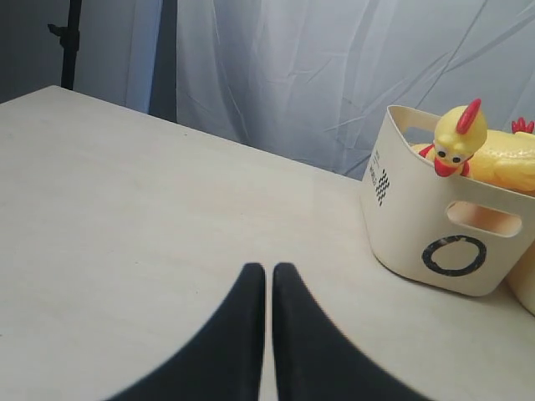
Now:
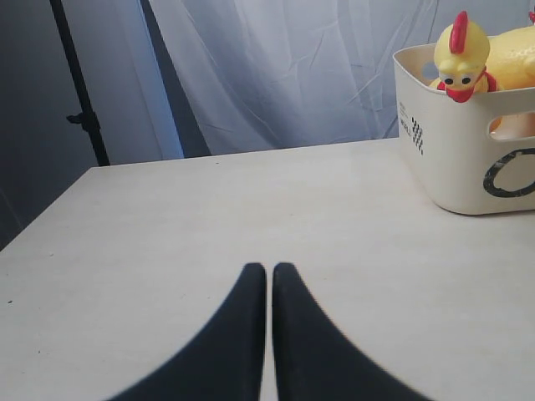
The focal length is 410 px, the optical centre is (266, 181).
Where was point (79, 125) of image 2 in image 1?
[58, 38]
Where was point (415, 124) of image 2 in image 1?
[384, 176]
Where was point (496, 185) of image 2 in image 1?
[432, 259]
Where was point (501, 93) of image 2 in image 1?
[471, 181]
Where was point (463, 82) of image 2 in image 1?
[453, 160]
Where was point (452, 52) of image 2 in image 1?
[457, 130]
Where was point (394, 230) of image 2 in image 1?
[330, 264]
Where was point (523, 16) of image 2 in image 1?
[503, 121]
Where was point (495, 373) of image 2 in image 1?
out of view
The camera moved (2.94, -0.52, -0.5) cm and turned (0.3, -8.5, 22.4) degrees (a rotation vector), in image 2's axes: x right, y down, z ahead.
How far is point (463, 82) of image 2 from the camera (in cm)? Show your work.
Same point in image 1: (453, 160)
Lens distortion: small
With the camera's turn undone = (453, 160) rotated by (-0.3, 8.5, -22.4) degrees = (506, 73)
Disparity in x = 506 - 463 = 43 px
Pixels from centre = 506 - 266 = 240 px
Depth = (focal length * move right - pixels from centre * move ahead) / disparity = (410 * 2.94 - 240 * (-0.5)) / 43 = (1205.4 - (-120)) / 43 = 1325.4 / 43 = 30.8 cm
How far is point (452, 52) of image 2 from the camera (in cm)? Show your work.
Same point in image 1: (457, 130)
Lens distortion: small
With the camera's turn undone = (457, 130) rotated by (-0.3, 8.5, -22.4) degrees = (498, 41)
Disparity in x = 498 - 452 = 46 px
Pixels from centre = 498 - 266 = 232 px
Depth = (focal length * move right - pixels from centre * move ahead) / disparity = (410 * 2.94 - 232 * (-0.5)) / 46 = (1205.4 - (-116)) / 46 = 1321.4 / 46 = 28.7 cm
